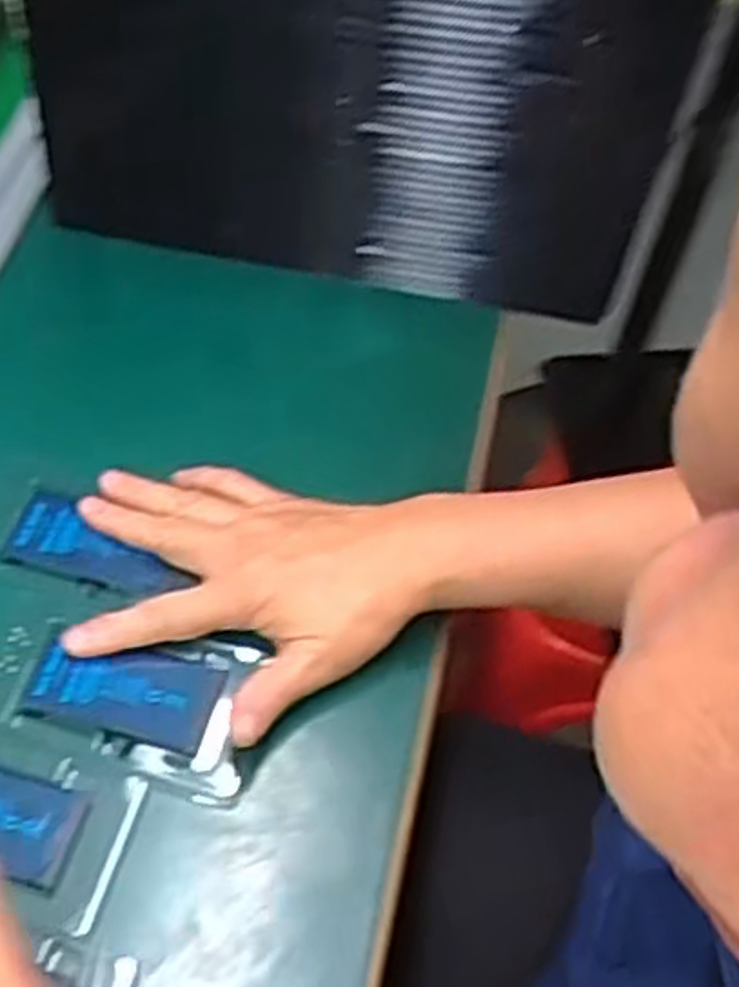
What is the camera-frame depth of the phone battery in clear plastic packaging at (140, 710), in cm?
51.2
